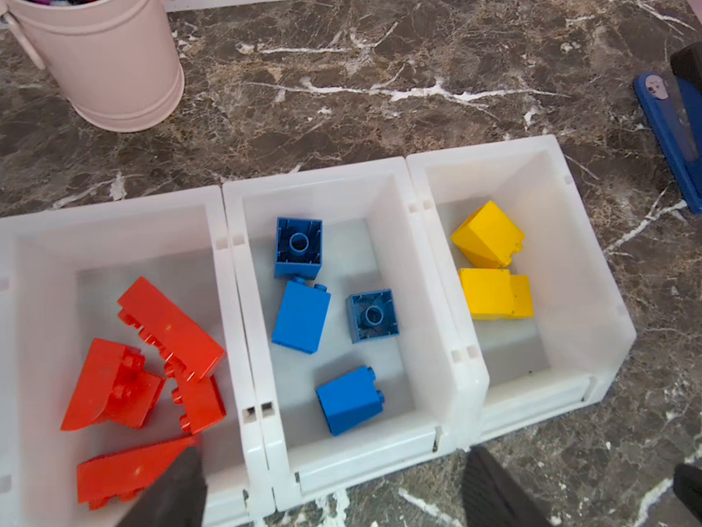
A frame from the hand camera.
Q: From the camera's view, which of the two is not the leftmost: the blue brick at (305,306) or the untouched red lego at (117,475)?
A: The blue brick
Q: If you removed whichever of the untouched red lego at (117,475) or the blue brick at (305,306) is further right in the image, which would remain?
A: The untouched red lego
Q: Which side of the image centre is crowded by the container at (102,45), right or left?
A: Left
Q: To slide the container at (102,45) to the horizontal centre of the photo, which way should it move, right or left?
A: Right
